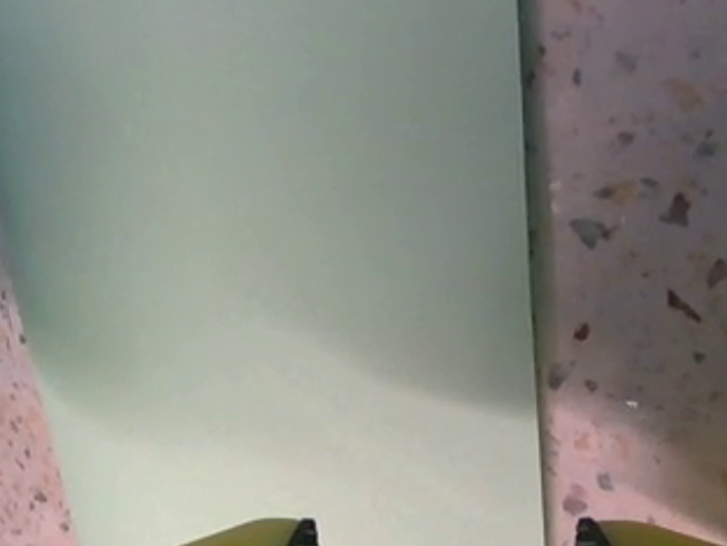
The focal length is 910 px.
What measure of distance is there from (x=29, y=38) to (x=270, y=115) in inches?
1.91

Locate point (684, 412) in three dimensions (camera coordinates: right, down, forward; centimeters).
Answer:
(3.4, 1.5, 9.4)

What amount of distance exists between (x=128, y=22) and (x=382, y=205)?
0.151 ft

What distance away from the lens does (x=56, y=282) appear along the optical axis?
0.522ft

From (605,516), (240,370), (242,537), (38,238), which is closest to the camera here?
(242,537)

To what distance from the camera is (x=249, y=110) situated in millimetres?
117

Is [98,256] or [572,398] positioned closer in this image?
[572,398]

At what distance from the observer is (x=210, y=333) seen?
13.8 centimetres

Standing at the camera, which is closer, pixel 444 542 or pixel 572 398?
pixel 572 398

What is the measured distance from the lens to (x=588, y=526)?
0.088 m

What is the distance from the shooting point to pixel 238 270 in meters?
0.129

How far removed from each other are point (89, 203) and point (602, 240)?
85 mm

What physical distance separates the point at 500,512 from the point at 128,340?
0.069m

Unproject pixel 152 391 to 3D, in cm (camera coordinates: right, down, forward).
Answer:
(-3.4, 1.9, 15.3)

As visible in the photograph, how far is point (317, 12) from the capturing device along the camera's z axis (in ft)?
0.344

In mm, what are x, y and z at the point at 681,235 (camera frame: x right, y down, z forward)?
(31, -4, 87)

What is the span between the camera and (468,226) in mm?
103

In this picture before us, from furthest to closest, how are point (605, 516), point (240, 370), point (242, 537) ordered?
point (240, 370), point (605, 516), point (242, 537)

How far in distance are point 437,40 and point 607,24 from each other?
1.9 cm

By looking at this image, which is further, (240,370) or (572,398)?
(240,370)

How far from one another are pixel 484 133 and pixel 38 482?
5.25 inches

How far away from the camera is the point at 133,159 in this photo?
135mm

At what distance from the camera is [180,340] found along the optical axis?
0.144 metres
